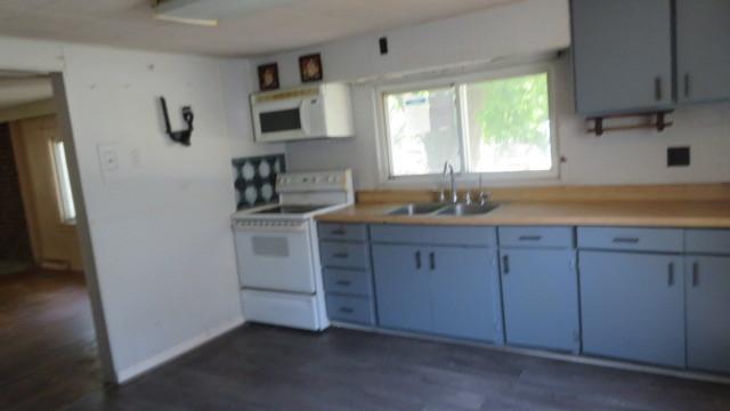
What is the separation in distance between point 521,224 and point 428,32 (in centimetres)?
141

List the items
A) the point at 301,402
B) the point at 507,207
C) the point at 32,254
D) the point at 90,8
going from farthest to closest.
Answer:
the point at 32,254
the point at 507,207
the point at 301,402
the point at 90,8

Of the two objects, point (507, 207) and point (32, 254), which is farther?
point (32, 254)

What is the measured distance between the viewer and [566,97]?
133 inches

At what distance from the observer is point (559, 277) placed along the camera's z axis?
9.89ft

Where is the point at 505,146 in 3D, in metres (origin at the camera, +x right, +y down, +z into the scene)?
(0.99, -0.41, 3.74)

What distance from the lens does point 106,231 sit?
3.33 meters

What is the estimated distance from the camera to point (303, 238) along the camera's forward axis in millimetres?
3812

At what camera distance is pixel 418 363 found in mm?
3271

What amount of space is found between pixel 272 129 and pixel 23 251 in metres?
5.23

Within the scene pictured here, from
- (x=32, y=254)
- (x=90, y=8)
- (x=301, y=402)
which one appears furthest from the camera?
(x=32, y=254)

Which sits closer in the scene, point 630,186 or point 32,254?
point 630,186

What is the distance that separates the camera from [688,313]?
2703 mm

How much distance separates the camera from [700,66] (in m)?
2.75

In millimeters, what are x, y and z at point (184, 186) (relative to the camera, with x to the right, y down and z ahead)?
(-1298, -135, 3826)

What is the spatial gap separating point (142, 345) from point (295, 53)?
2354 millimetres

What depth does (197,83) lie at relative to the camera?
12.9ft

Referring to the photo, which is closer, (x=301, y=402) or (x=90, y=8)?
(x=90, y=8)

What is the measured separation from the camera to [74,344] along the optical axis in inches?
164

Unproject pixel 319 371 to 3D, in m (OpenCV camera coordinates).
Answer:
(-0.28, 1.02, 3.28)

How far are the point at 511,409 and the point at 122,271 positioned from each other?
2483 mm

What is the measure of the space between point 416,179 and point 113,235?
2.15m

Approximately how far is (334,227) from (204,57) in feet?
5.29
